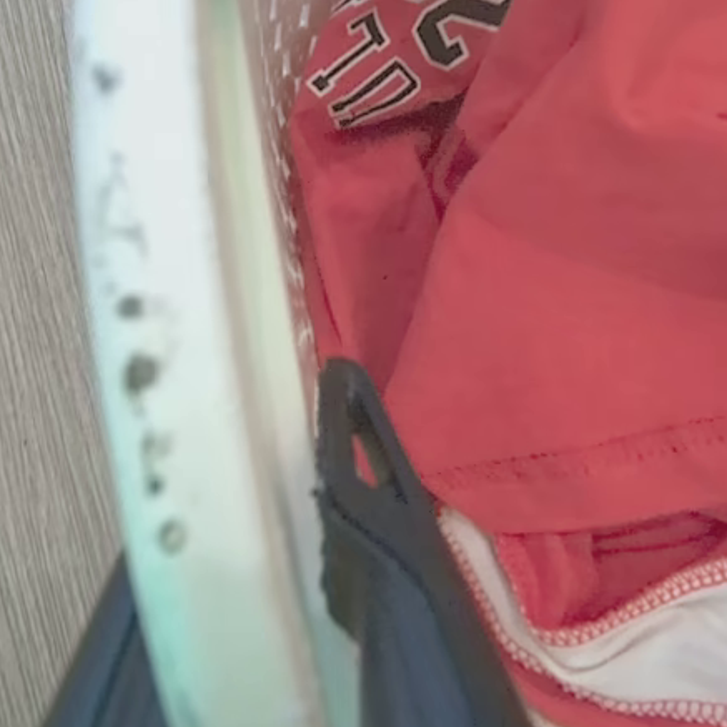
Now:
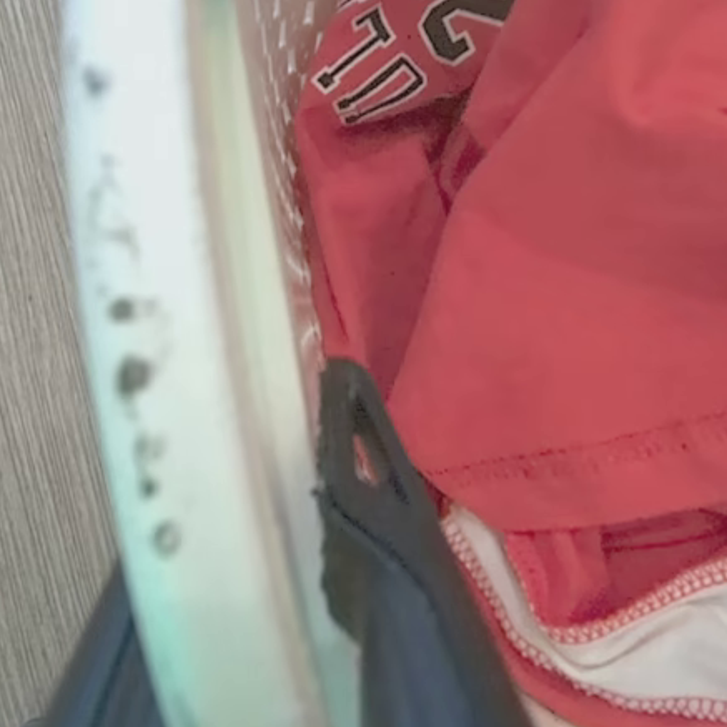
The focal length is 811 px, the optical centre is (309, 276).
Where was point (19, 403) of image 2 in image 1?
[14, 553]
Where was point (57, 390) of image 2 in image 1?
[54, 539]
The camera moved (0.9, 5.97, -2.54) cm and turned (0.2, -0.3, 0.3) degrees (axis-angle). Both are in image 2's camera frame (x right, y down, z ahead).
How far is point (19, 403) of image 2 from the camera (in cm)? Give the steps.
In image 1: (14, 553)
Lens distortion: small
Corrected for the turn = (14, 553) rotated by (-0.2, 0.3, -0.3) degrees = (20, 557)
Disparity in y = 557 - 403 = 154 px
Pixels from centre = 557 - 276 = 281 px
Depth = (focal length * move down - pixels from centre * move ahead) / disparity = (811 * 5.97 - 281 * (-2.54)) / 154 = (4841.67 - (-713.74)) / 154 = 5555.41 / 154 = 36.1 cm
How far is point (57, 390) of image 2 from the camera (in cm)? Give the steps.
In image 1: (54, 539)
Lens distortion: small
Corrected for the turn = (54, 539) rotated by (-0.2, 0.3, -0.3) degrees = (60, 543)
Disparity in y = 543 - 390 = 153 px
Pixels from centre = 543 - 276 = 267 px
Depth = (focal length * move down - pixels from centre * move ahead) / disparity = (811 * 5.97 - 267 * (-2.54)) / 153 = (4841.67 - (-678.18)) / 153 = 5519.85 / 153 = 36.1 cm
